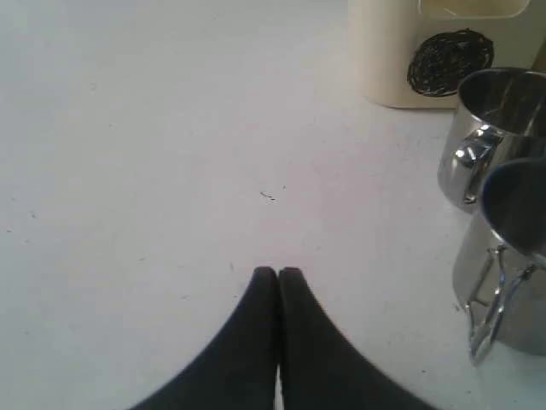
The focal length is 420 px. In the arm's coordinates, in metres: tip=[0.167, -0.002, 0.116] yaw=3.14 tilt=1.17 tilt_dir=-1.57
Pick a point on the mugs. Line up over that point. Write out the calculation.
Mugs: pixel (490, 141)
Where the gripper would land: below the picture
Offset right in the picture ≈ 0.132 m
Offset up in the picture ≈ 0.141 m
Picture right, in the arm's axes = (cos(yaw), sin(yaw)) = (cos(3.14), sin(3.14)) = (-1.000, 0.002)
Picture up, in the arm's axes = (-sin(yaw), cos(yaw)) = (-0.002, -1.000)
Move = offset right · picture right + offset up · picture up = 0.132 · (-1.000, 0.002) + 0.141 · (-0.002, -1.000) = (-0.132, -0.141) m
Goal = tip + move = (0.167, -0.002) + (-0.132, -0.141) = (0.035, -0.143) m
Distance to move = √((-0.132)² + (-0.141)²) = 0.193 m
Lined up already (within 0.02 m)? 0.193 ≥ 0.02, so no
